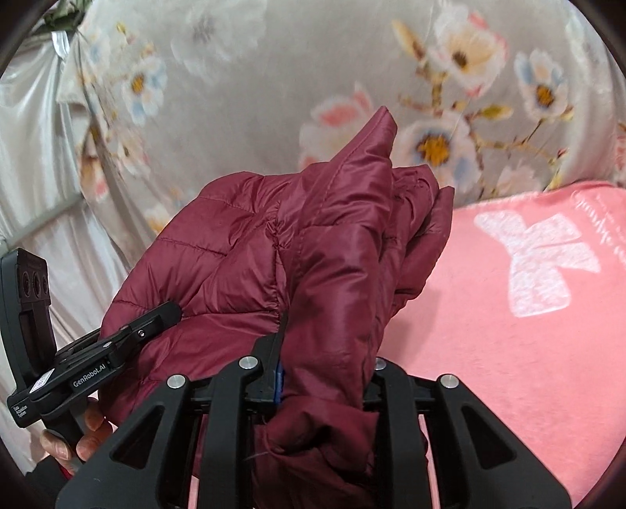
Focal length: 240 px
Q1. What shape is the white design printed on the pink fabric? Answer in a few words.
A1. A ribbon bow

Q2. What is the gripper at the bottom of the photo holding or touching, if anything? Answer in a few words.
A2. A maroon quilted puffy garment

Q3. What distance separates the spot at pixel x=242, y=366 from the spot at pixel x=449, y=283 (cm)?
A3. 32.5 centimeters.

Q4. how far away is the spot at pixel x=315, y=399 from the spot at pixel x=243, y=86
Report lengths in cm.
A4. 45.3 centimeters.

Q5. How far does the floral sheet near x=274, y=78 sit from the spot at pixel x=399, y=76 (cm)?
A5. 20.9 centimeters.

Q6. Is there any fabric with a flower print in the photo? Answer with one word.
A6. Yes

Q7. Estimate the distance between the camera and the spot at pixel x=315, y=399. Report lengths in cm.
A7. 6.3 centimeters.

